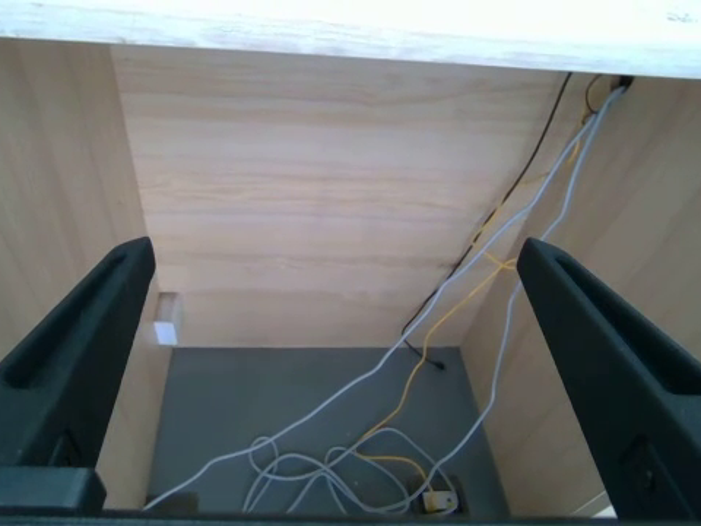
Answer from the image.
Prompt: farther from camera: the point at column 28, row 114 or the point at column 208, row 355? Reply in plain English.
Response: The point at column 208, row 355 is further.

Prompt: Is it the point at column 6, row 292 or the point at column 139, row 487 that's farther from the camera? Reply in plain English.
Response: That's the point at column 139, row 487.

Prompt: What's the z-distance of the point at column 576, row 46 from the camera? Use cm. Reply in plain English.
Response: The depth is 26.3 cm.

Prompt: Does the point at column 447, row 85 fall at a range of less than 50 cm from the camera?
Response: No.

